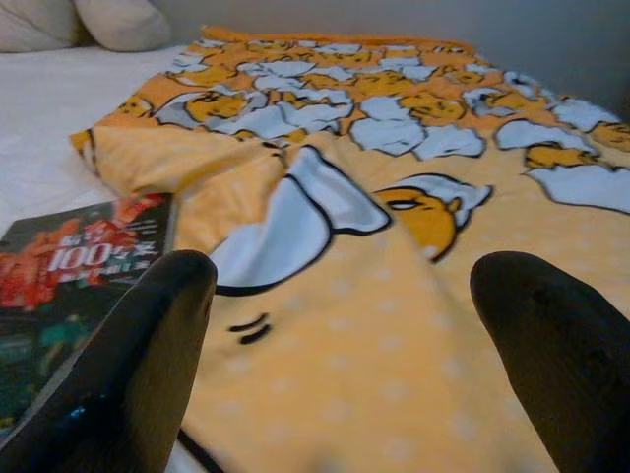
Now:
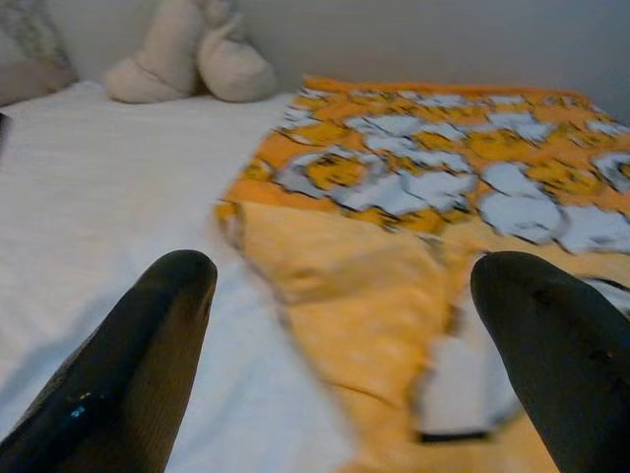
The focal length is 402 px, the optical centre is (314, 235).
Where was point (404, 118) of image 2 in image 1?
[296, 63]
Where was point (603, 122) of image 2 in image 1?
[478, 65]
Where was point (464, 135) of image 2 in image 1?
[351, 75]
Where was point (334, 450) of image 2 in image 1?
hidden
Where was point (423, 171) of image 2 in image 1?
[304, 105]
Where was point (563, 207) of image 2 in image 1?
[425, 128]
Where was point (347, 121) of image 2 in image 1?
[239, 66]
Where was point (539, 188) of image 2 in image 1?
[409, 115]
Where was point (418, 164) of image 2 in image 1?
[301, 98]
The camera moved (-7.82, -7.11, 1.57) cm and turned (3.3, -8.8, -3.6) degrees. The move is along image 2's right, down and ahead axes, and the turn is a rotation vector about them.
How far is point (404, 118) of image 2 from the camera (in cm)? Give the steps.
In image 1: (296, 63)
Lens distortion: small
Corrected for the turn = (296, 63) rotated by (-3.3, 8.8, 3.6) degrees = (368, 90)
Shift in x = 368 - 404 = -36 px
Pixels from centre = 368 - 314 = 54 px
Depth = (focal length * move right - pixels from centre * move ahead) / shift = (402 * (-7.82) - 54 * 1.57) / (-36) = (-3143.64 - 84.78) / (-36) = -3228.42 / (-36) = 89.7 cm
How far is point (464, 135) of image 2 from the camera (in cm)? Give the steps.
In image 1: (351, 75)
Lens distortion: small
Corrected for the turn = (351, 75) rotated by (-3.3, 8.8, 3.6) degrees = (423, 102)
Shift in x = 423 - 464 = -41 px
Pixels from centre = 423 - 314 = 109 px
Depth = (focal length * move right - pixels from centre * move ahead) / shift = (402 * (-7.82) - 109 * 1.57) / (-41) = (-3143.64 - 171.13) / (-41) = -3314.77 / (-41) = 80.8 cm
